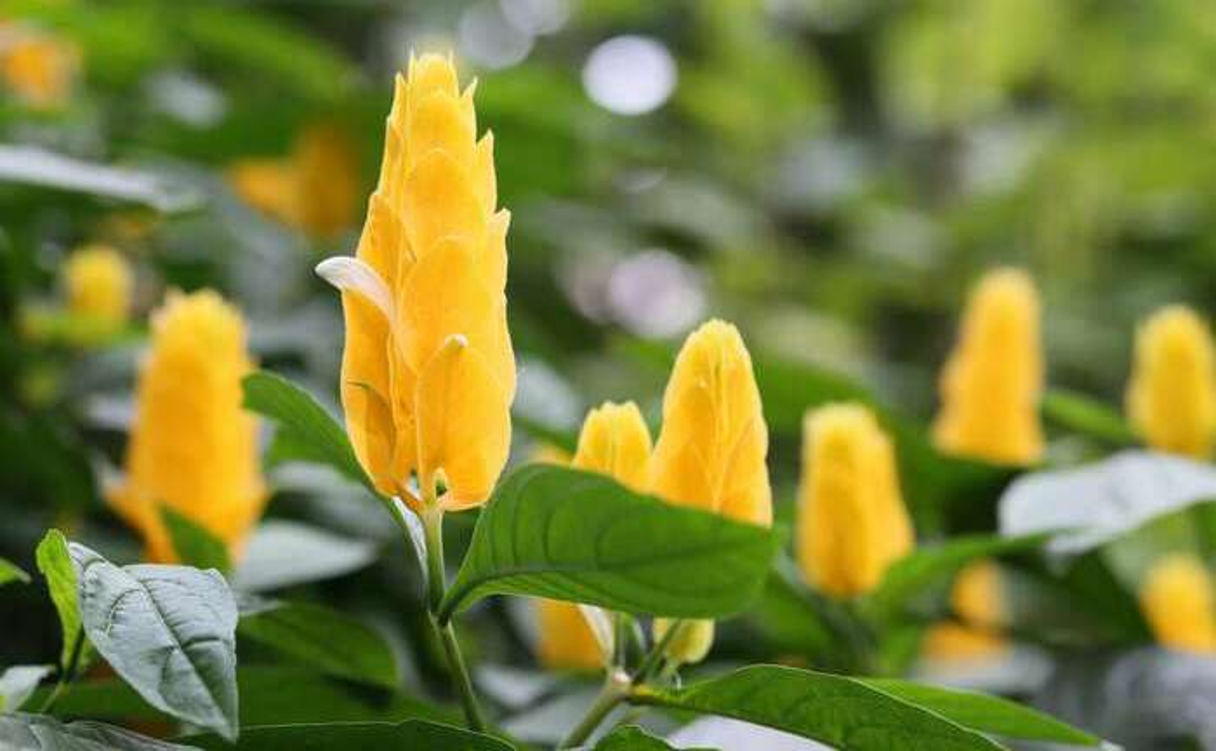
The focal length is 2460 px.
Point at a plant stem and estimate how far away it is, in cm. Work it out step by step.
Location: (447, 628)
Edge pixels: (428, 499), (471, 729)
Size in the image = sqrt((471 - 428)^2 + (729 - 499)^2) = 234 px
Actual size: about 4.9 cm
Distance = focal length * actual size / size in the image = 2460 * 4.9 / 234 = 51.5 cm
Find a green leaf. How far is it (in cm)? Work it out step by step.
Location: (610, 548)
Edge pixels: (475, 534), (766, 565)
Size in the image = sqrt((766 - 475)^2 + (565 - 534)^2) = 293 px
Actual size: about 5.8 cm
Distance = focal length * actual size / size in the image = 2460 * 5.8 / 293 = 48.7 cm
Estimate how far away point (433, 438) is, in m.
0.508
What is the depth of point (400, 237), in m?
0.508
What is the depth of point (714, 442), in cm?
52.6
